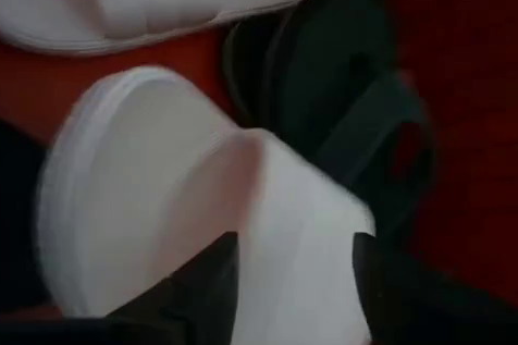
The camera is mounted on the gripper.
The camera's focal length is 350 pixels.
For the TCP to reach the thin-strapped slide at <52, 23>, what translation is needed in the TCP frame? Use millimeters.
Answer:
134 mm left, 78 mm up, 126 mm forward.
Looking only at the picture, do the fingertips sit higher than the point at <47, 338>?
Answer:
Yes.
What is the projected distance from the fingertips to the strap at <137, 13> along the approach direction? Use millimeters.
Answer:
137 mm.
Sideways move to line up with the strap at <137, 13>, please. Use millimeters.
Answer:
87 mm left.
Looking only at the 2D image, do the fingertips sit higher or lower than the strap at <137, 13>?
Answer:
Lower.
